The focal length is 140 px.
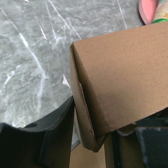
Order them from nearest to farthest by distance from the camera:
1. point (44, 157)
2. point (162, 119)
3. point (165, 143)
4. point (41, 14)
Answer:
point (165, 143)
point (44, 157)
point (162, 119)
point (41, 14)

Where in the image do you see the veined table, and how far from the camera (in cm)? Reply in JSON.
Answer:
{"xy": [18, 52], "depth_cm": 25.6}

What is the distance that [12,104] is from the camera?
8.96 inches

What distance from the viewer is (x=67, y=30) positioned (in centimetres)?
30.2

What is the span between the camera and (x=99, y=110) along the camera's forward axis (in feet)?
0.235

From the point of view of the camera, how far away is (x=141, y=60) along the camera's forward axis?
0.082 metres

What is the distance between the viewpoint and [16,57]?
0.827 ft

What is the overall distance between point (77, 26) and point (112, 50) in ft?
0.835

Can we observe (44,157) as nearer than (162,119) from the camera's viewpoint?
Yes

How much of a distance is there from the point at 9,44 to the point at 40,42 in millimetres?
54

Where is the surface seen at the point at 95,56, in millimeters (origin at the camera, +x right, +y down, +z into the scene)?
(7, -17, 84)

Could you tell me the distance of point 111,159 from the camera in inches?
2.93

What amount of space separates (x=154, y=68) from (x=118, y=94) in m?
0.029

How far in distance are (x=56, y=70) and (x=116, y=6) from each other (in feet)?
0.860

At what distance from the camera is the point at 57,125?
0.261 feet

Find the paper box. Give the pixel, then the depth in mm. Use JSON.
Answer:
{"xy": [140, 70], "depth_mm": 79}

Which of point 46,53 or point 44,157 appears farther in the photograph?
point 46,53

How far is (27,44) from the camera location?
0.266 m

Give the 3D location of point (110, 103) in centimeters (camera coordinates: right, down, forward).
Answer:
(1.4, 1.0, 7.1)
